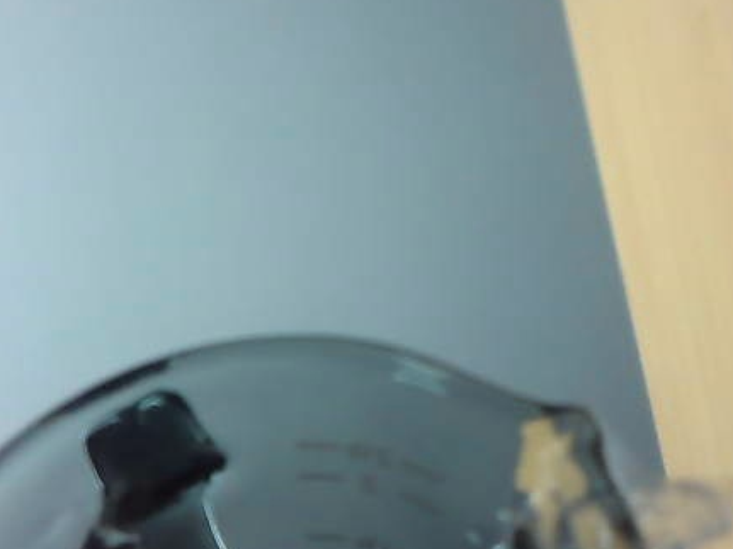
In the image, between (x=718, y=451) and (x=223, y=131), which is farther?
(x=223, y=131)

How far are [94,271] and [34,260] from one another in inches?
1.71

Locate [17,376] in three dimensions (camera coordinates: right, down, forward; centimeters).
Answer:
(-25.8, 7.5, 58.4)

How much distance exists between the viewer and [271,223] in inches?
24.61

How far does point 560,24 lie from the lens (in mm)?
673

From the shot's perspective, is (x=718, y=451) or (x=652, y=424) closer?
(x=718, y=451)

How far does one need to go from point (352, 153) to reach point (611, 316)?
258mm

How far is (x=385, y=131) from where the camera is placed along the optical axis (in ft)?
2.111

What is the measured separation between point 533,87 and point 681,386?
0.910ft

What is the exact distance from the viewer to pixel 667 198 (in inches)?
21.91

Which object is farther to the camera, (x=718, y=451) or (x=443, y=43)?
(x=443, y=43)

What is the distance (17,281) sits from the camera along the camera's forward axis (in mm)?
592

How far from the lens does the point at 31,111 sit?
0.608 meters

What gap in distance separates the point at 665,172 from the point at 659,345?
142 millimetres

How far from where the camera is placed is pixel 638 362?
25.54 inches

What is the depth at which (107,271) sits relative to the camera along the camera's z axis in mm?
602

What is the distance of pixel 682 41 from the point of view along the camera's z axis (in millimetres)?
505

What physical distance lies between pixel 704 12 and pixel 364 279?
0.311 m

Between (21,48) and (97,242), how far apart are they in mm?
164

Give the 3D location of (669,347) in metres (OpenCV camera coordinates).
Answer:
(0.234, 0.057, 0.592)

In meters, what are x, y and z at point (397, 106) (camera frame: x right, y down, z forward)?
(0.026, -0.142, 0.647)
